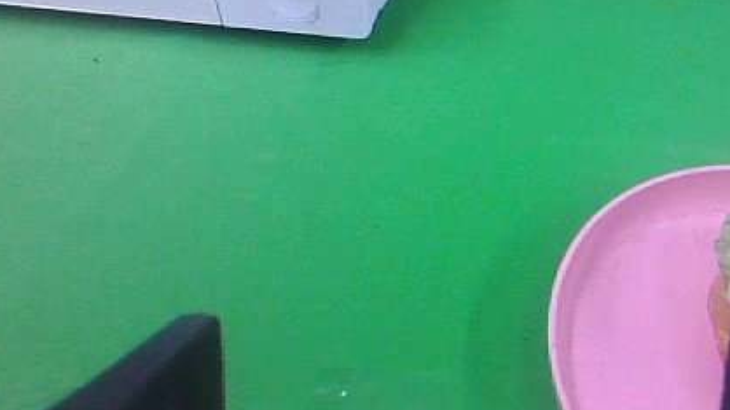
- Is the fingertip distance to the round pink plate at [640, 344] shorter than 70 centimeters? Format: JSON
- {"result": true}
